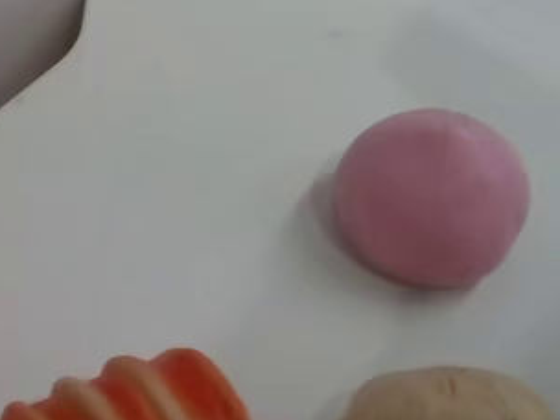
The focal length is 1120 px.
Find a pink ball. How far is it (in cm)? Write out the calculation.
Position in the image: (430, 185)
Edge pixels: (345, 154), (514, 239)
Size in pixels = sqrt((514 - 345)**2 + (239 - 154)**2) = 189 px
Actual size ~ 6.1 cm
Distance from the camera = focal length * actual size / size in pixels = 1120 * 6.1 / 189 = 36.1 cm
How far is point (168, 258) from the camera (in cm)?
37.8
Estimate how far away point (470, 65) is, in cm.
46.7
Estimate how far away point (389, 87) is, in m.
0.451
